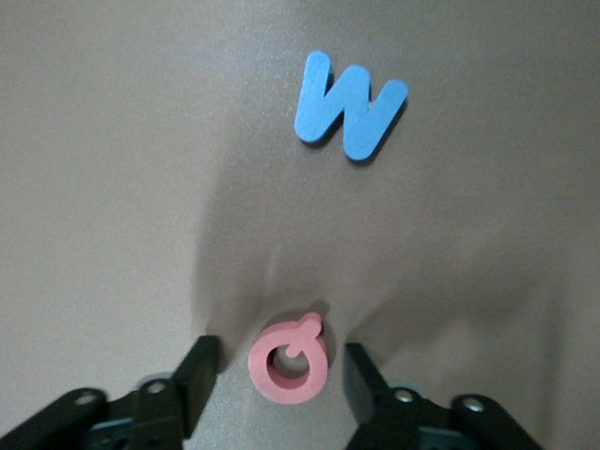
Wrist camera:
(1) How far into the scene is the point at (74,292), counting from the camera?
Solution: ~15.9 centimeters
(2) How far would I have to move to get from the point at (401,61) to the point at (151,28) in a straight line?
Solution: ~9.8 centimeters
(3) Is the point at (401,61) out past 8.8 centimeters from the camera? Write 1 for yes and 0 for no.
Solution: 1
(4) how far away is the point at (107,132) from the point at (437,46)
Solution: ~13.4 centimeters
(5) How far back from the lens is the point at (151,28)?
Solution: ~14.2 centimeters
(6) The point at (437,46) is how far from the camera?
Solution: ~13.2 centimeters
